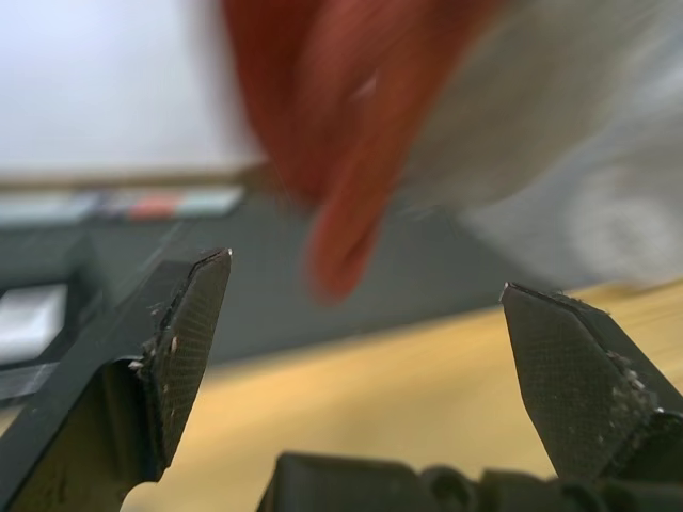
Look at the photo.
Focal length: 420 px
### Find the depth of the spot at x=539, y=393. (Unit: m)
0.086

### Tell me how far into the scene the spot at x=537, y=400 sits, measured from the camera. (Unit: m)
0.087

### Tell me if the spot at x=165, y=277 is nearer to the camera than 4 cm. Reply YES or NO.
NO

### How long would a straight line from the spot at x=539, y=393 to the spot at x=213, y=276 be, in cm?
7.2

